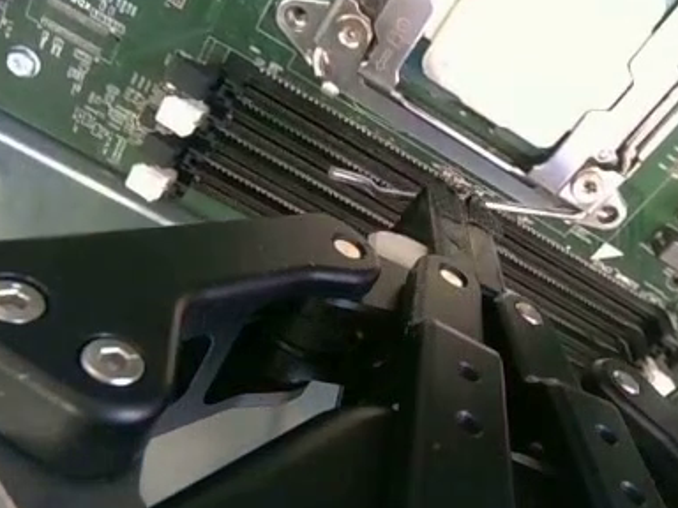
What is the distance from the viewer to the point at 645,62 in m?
0.152

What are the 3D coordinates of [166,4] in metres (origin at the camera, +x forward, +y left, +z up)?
(0.166, 0.040, 0.058)

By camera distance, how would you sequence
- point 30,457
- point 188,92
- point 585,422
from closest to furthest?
point 30,457, point 585,422, point 188,92

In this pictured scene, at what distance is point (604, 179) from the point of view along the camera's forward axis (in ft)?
0.560

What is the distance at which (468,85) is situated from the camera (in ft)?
0.523

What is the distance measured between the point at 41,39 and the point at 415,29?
0.298ft

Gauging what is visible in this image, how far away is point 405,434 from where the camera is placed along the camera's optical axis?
79mm

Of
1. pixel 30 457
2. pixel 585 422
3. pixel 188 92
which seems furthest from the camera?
pixel 188 92

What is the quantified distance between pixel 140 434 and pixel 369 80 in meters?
0.115

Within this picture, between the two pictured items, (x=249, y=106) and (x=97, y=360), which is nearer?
(x=97, y=360)

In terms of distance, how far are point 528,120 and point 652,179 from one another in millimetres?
40

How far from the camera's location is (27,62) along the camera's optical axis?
0.178 m

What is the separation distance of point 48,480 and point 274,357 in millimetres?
43

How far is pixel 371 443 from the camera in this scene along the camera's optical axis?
81 mm

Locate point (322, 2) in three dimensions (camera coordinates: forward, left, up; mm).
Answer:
(160, 4, 57)

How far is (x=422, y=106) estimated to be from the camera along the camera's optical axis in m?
0.168

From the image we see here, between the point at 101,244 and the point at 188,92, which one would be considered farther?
the point at 188,92

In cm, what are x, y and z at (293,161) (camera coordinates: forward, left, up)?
(18.2, 1.1, 2.4)

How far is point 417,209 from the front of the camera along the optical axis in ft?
0.496

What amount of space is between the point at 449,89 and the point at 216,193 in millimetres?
68

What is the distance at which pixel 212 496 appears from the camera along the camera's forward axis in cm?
6.7

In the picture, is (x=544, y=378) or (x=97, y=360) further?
(x=544, y=378)
